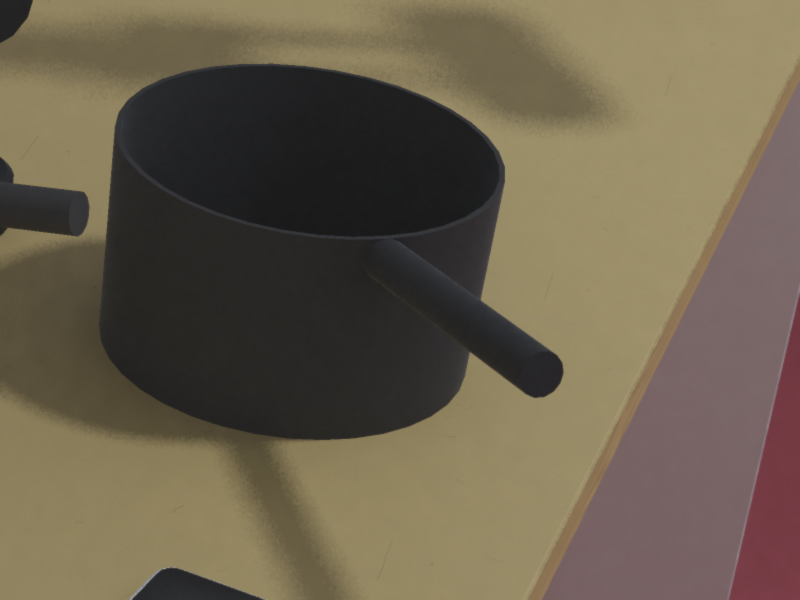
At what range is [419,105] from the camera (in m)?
1.635

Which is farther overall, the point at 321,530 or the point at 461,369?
the point at 461,369

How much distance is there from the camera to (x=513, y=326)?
1.369 meters

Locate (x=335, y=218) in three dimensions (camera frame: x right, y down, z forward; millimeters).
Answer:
(-35, -45, 1681)

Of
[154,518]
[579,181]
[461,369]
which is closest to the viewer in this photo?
[154,518]

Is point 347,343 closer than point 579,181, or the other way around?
point 347,343

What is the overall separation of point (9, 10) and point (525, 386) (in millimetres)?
411

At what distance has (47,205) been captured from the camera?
4.765 feet

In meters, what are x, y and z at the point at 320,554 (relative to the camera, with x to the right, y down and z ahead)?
(-0.037, 0.119, 1.440)

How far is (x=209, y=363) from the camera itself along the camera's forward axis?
1516 millimetres

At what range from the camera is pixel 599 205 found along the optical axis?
1814 millimetres

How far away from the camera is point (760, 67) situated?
2.034 metres

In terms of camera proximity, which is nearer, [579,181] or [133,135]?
[133,135]

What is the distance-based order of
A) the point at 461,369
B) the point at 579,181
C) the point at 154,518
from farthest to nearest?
the point at 579,181 > the point at 461,369 > the point at 154,518

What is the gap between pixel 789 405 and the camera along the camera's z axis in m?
3.432

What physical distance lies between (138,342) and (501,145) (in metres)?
0.397

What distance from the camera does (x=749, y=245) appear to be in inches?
96.73

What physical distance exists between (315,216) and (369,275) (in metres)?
0.203

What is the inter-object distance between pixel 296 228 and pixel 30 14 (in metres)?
0.340

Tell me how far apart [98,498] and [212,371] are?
0.326 feet

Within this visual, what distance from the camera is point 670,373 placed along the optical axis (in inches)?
99.45

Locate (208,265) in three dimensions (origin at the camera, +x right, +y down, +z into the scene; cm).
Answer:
(-9.3, -1.7, 149.2)

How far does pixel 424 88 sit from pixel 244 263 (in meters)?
0.467
